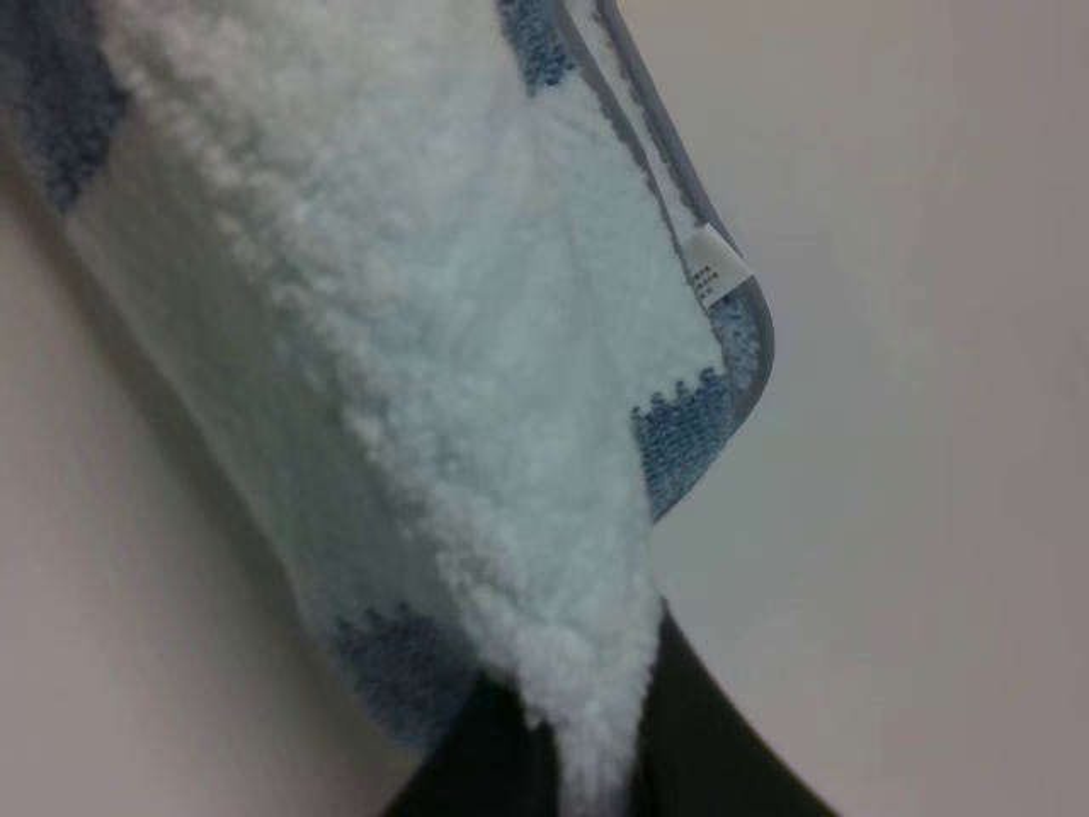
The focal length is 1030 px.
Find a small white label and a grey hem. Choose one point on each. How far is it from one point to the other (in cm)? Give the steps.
Small white label: at (715, 262), depth: about 30.4 cm
Grey hem: at (764, 342), depth: about 32.3 cm
Offset across the image: about 2.9 cm
Depth offset = 32.3 - 30.4 = 1.9 cm
Straight-line distance = sqrt(offset across the image^2 + depth offset^2) = sqrt(2.9^2 + 1.9^2) = 3.5 cm
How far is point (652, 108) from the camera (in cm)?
30.2
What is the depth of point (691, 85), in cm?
31.2
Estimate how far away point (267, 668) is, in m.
0.276
